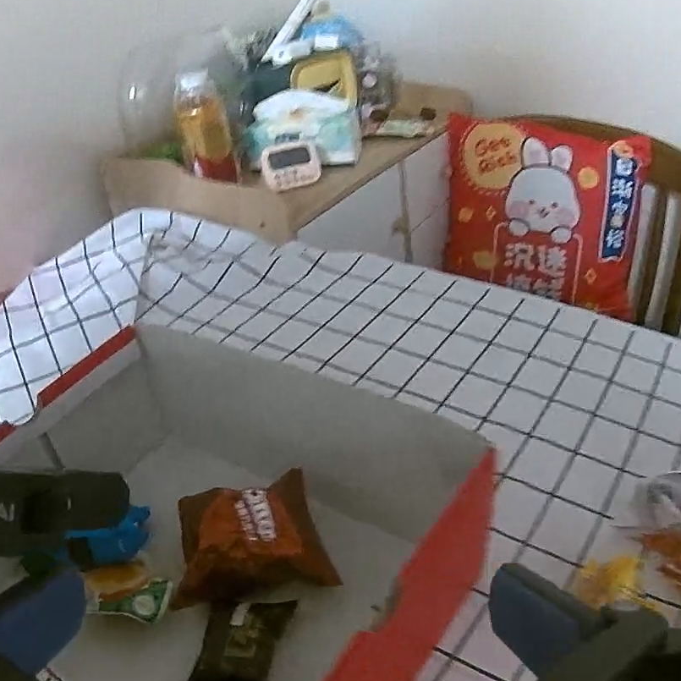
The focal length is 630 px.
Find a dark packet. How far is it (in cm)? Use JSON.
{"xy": [240, 645], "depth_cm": 32.7}
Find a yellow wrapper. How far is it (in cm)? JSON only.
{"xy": [612, 578], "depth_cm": 30.9}
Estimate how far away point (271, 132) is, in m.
0.848
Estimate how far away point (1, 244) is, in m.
0.778
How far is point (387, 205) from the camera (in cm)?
91.0
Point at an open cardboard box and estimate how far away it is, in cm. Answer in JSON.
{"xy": [304, 396], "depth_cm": 38.1}
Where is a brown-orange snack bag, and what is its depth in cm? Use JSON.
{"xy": [249, 535], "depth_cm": 36.3}
